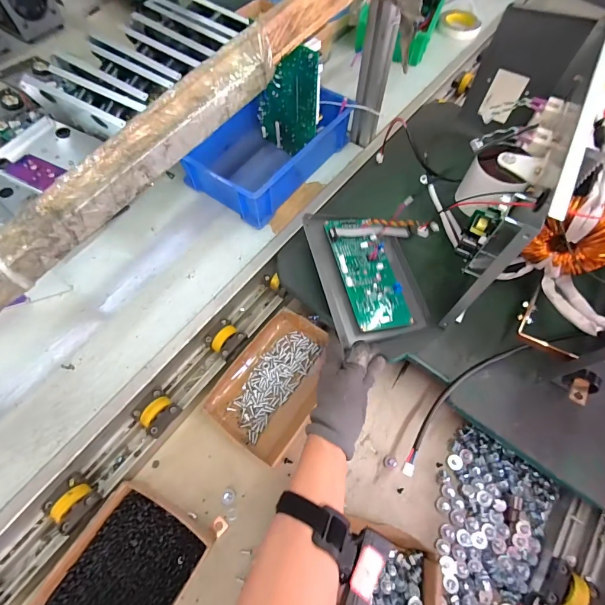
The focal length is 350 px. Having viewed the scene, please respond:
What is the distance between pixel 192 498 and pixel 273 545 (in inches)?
10.53

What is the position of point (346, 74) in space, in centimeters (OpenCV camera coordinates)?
(10.9, -56.9, 87.1)

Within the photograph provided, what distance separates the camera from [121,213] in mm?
640

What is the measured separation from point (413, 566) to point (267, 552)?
0.281m

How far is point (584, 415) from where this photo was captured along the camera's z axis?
47.3cm

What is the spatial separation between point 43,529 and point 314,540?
404 millimetres

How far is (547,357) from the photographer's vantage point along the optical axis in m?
0.494

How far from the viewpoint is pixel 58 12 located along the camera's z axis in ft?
2.966

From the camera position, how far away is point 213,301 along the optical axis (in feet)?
1.840

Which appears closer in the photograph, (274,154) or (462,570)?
(462,570)

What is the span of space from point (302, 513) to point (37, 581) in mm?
382

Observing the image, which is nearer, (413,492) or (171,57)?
(413,492)

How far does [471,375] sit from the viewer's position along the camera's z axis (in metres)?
0.500

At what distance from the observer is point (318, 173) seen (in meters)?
0.691

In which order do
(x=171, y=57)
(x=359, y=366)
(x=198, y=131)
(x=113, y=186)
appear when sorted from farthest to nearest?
(x=171, y=57) → (x=359, y=366) → (x=198, y=131) → (x=113, y=186)

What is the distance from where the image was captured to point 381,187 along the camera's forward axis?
25.69 inches

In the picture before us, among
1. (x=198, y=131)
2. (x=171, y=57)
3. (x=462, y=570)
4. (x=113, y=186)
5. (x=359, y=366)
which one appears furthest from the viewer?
(x=171, y=57)

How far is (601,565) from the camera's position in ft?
1.433

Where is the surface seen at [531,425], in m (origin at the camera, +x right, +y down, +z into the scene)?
(0.310, 0.166, 0.471)

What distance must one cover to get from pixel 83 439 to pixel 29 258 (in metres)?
0.328

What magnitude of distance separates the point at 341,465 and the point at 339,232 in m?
0.350

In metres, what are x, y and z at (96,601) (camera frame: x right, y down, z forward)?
(-0.263, 0.382, 0.445)
